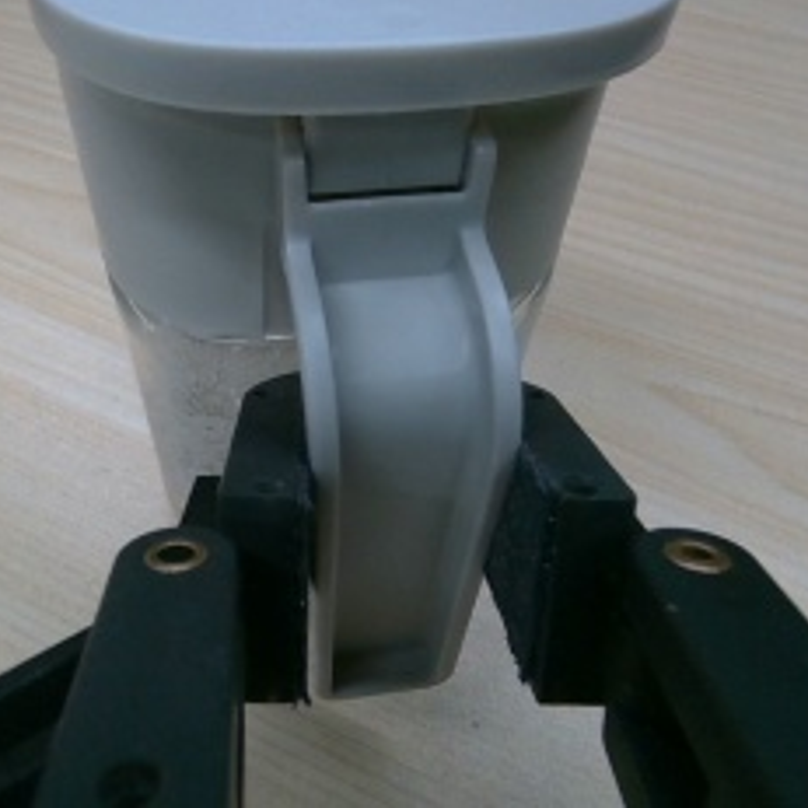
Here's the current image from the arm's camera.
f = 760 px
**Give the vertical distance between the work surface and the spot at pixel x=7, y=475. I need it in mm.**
0

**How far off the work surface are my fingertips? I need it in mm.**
55

